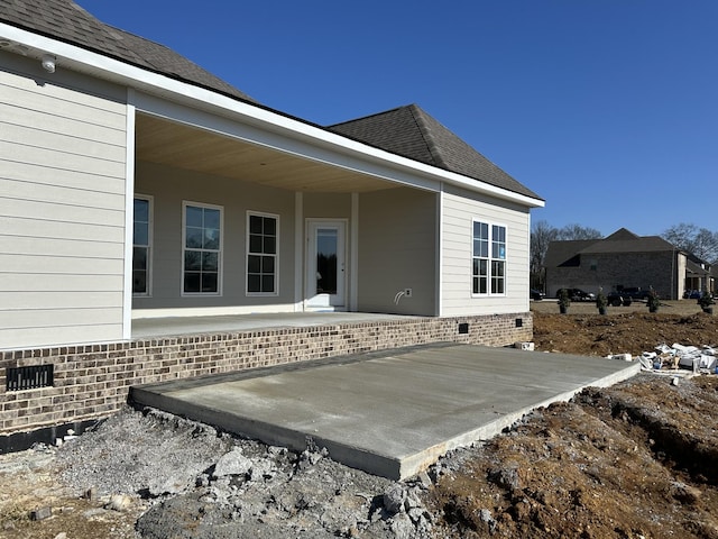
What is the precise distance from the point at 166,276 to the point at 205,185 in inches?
67.0

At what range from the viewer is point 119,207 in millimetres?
4992

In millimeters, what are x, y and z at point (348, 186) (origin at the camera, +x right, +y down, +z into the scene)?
(-201, -1559, 10000)

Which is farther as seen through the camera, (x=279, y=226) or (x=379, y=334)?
(x=279, y=226)

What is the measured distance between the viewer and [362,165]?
813 cm

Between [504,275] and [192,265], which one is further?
[504,275]

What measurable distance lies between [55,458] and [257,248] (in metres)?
6.11

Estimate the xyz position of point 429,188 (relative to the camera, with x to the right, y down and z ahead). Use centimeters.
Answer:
(125, -145, 941)

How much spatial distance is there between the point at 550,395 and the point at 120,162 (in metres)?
4.62

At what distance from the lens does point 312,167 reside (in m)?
8.32

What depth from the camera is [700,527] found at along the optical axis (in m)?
2.76

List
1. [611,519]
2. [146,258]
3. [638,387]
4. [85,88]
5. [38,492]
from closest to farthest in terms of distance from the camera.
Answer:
1. [611,519]
2. [38,492]
3. [85,88]
4. [638,387]
5. [146,258]

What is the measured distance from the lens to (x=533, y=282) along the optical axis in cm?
6072

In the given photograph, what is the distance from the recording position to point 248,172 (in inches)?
345

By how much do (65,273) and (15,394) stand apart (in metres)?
1.06

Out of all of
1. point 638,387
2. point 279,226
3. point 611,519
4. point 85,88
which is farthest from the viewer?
point 279,226

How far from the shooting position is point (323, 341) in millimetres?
7203

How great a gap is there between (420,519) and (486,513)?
337mm

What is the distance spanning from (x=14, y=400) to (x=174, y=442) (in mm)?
1391

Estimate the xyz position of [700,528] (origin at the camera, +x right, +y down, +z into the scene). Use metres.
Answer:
(1.77, 1.34, 2.75)

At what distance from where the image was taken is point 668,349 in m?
11.0

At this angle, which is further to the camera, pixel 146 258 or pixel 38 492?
pixel 146 258

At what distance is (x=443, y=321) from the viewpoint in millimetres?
9523
